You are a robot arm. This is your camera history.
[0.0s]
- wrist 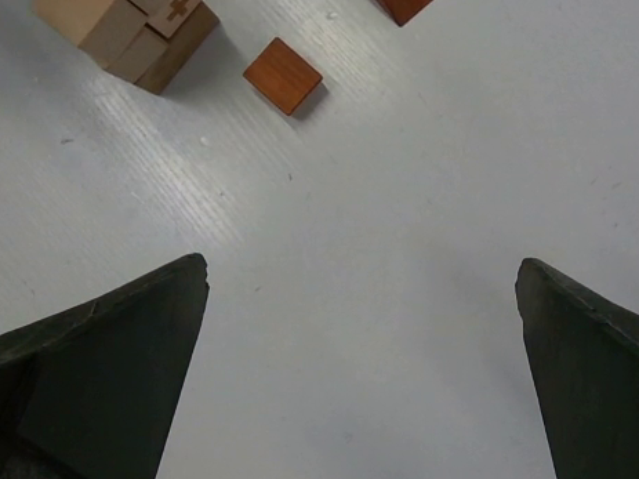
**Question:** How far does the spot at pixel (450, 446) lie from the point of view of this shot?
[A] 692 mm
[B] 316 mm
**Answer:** B

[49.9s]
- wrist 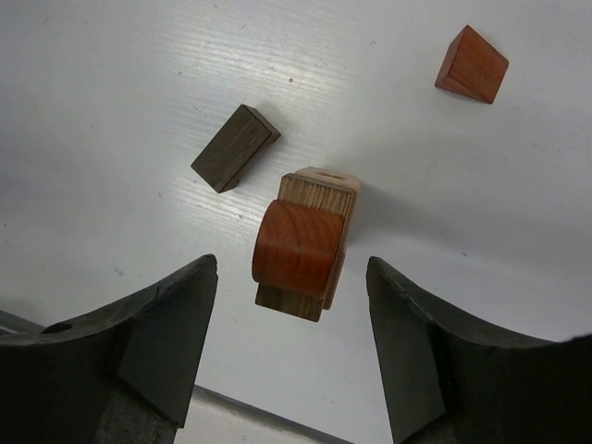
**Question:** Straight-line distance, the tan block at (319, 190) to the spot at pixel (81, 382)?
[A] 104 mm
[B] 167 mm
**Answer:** A

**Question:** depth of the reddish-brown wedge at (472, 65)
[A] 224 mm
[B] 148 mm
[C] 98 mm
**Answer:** A

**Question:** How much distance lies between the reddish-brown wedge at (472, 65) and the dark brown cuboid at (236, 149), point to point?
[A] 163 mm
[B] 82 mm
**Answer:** A

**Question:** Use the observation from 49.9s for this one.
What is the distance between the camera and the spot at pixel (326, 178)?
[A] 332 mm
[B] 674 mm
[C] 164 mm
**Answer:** C

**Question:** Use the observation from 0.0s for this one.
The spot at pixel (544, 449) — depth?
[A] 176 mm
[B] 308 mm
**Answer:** B

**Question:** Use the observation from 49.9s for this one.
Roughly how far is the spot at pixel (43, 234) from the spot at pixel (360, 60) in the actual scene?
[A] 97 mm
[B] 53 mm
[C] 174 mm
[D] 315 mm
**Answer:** D

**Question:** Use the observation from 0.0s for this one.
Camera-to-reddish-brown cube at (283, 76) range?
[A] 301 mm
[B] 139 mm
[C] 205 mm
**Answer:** A

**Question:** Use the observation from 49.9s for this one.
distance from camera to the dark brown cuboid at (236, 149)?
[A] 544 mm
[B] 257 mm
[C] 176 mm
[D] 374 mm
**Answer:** B

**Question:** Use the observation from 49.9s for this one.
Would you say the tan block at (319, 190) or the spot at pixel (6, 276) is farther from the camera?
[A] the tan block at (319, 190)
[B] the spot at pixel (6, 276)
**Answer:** B

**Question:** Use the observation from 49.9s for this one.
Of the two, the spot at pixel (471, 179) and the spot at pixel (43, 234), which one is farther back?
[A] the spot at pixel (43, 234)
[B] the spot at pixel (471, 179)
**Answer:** A

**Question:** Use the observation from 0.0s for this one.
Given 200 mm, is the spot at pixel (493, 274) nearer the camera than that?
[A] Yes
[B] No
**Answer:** B

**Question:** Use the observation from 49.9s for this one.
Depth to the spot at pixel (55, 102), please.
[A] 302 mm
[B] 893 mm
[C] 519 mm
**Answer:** A

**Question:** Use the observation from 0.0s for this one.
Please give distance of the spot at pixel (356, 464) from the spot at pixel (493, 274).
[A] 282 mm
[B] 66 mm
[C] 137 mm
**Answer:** C

